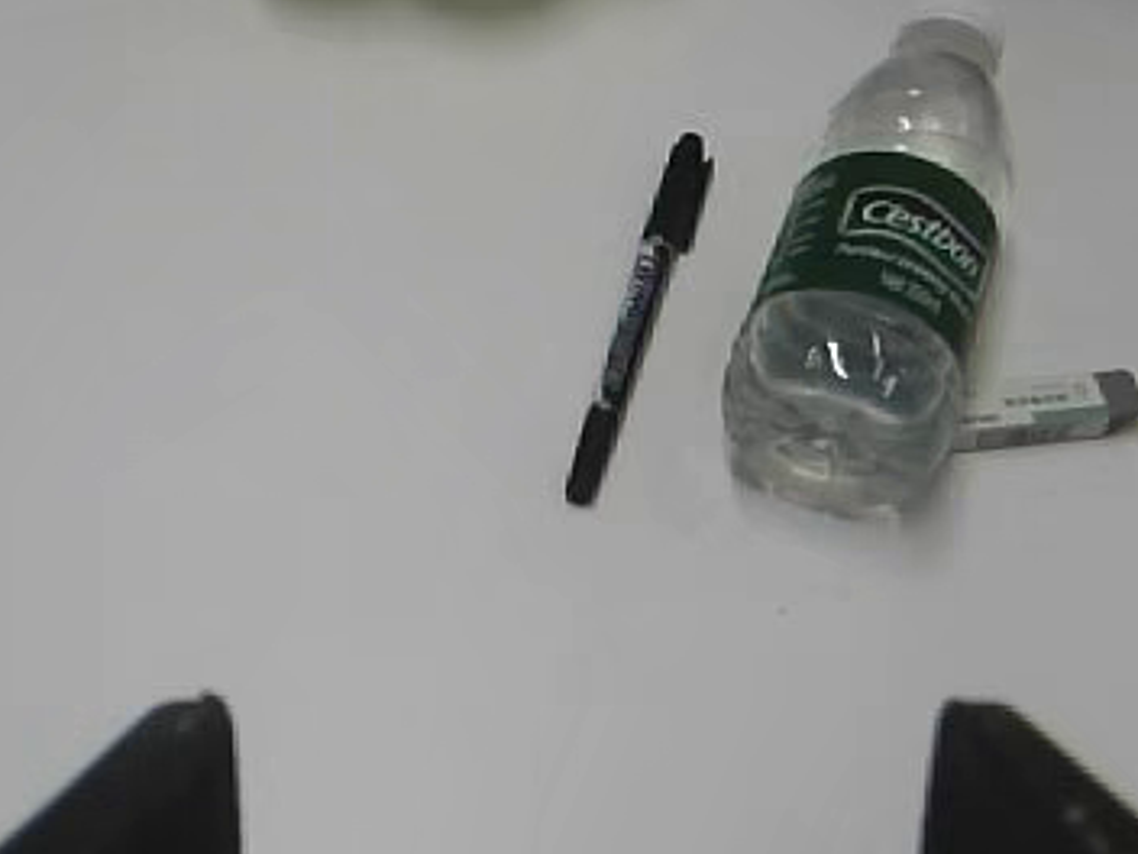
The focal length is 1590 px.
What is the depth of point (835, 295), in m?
0.39
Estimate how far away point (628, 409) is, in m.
0.44
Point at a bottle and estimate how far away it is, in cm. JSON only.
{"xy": [845, 367], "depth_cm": 38.7}
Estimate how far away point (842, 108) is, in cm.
44.7
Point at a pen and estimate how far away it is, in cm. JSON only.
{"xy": [680, 202], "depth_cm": 48.0}
